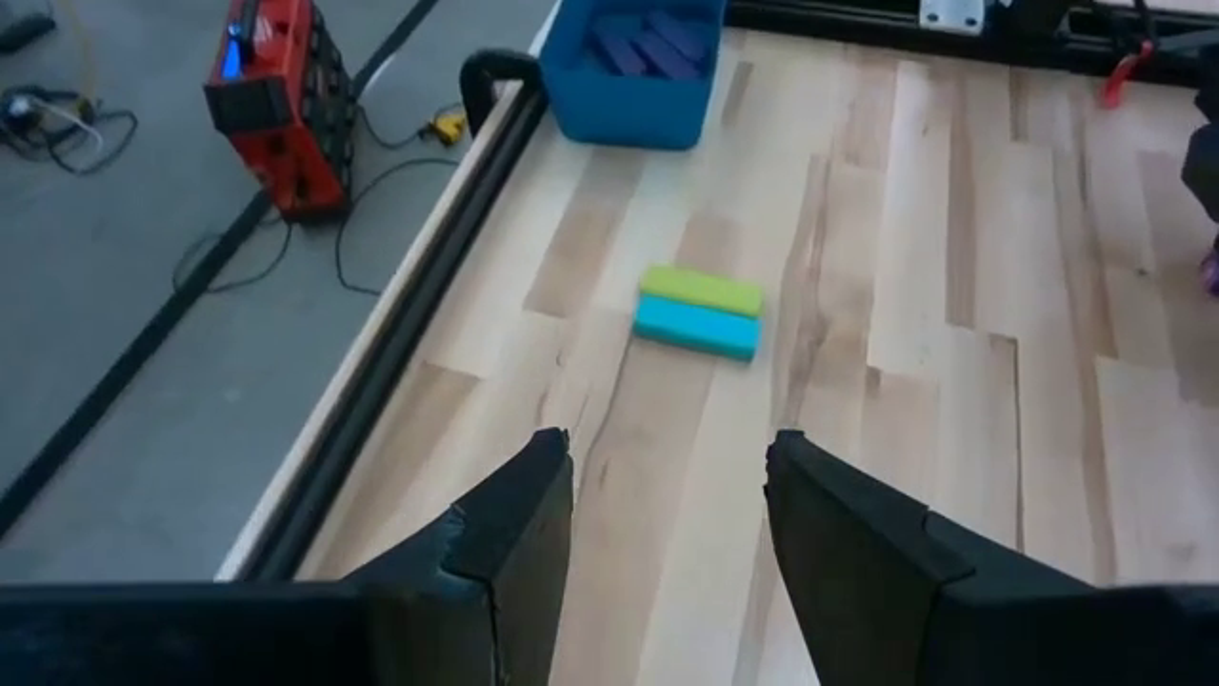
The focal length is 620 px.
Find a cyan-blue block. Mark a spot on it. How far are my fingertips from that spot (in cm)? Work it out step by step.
Where the fingertips would meet: at (672, 456), depth ≈ 11.0 cm
Cyan-blue block: at (696, 326), depth ≈ 37.7 cm
Forward = object depth - fingertip depth = 37.7 - 11.0 = 26.7 cm
Right of the fingertips ≈ 3.9 cm
Down from the fingertips ≈ -3.2 cm
Distance = √(forward² + right² + down²) = √(26.7² + 3.9² + (-3.2)²) = 27.2 cm
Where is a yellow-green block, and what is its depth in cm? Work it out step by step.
Location: (688, 286)
Edge pixels: (644, 276), (761, 303)
Apparent span = √((761 - 644)² + (303 - 276)²) = 120 px
True span ≈ 7.6 cm
Distance from the camera = focal length · true span / apparent span = 620 · 7.6 / 120 = 39.3 cm
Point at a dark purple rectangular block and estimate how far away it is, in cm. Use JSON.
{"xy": [616, 48], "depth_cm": 52.4}
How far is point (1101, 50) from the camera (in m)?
0.491
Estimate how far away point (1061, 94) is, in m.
0.492
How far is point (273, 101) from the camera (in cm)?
129.4
